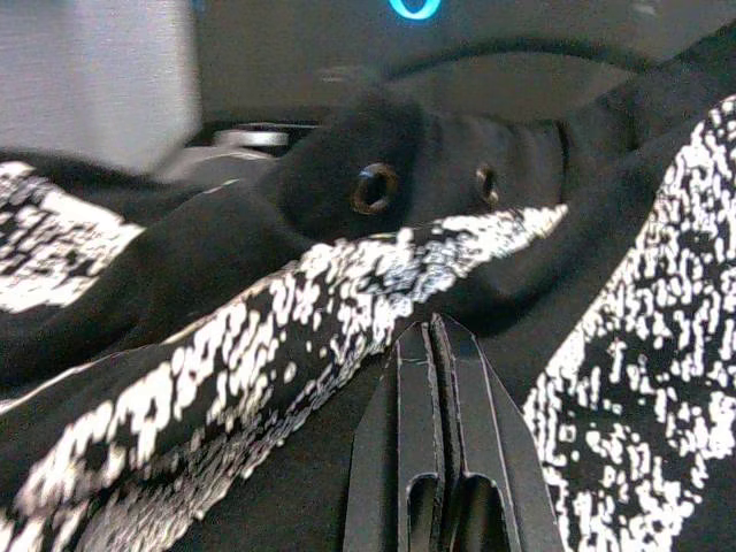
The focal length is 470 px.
estimated 3D distance, pixel 386,51 to pixel 160,499 (cm):
37.6
depth reading for pixel 569,437 (cm):
9.5
pixel 450,59 depth (from camera) (cm):
39.1
